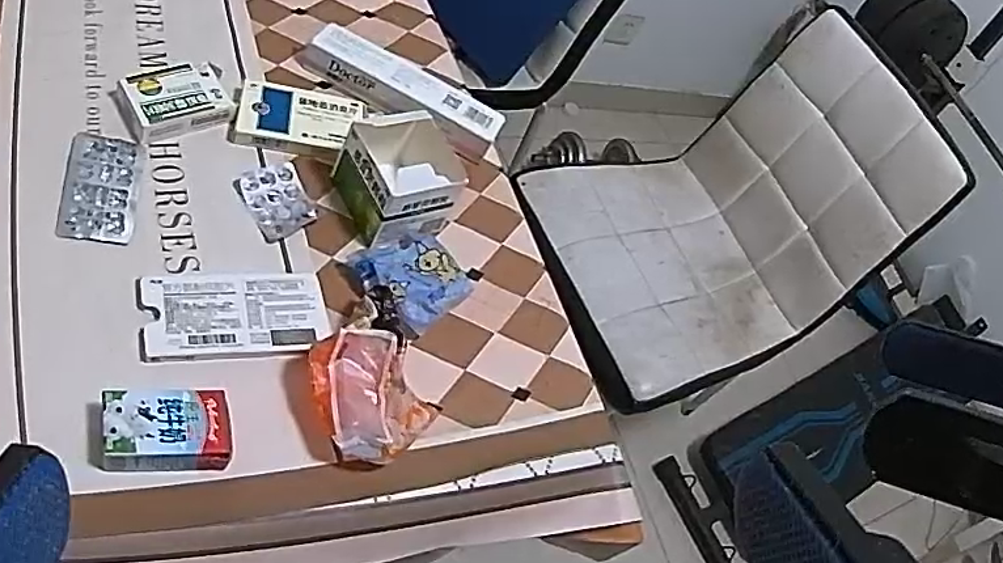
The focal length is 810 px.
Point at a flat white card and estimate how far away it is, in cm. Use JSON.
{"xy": [232, 317], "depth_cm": 59.1}
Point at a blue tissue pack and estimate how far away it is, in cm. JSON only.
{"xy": [411, 278], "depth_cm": 64.5}
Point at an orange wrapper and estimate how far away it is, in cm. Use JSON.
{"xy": [369, 396], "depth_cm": 56.4}
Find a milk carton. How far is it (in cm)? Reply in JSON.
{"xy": [163, 428], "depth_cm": 50.0}
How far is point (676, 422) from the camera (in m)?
1.572
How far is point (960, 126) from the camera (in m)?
1.769
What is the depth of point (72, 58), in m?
0.707
